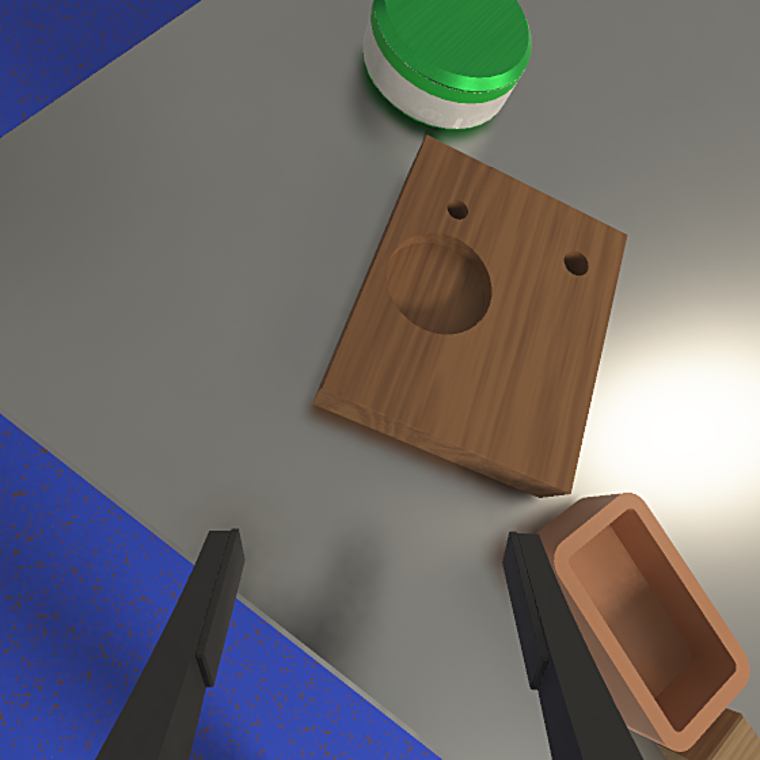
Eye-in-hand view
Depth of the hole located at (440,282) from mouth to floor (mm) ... 9
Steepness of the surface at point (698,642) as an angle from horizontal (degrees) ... 90
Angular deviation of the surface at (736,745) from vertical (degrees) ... 90
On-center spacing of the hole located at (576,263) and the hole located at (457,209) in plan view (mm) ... 63
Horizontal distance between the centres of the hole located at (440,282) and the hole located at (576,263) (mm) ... 72
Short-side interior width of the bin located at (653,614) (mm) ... 40
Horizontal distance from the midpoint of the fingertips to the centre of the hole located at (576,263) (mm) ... 170
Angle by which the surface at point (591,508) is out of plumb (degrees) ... 1
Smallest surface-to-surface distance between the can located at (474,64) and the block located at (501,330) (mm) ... 26
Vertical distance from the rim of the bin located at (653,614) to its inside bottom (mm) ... 22
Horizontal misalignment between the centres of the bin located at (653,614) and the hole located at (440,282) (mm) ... 161
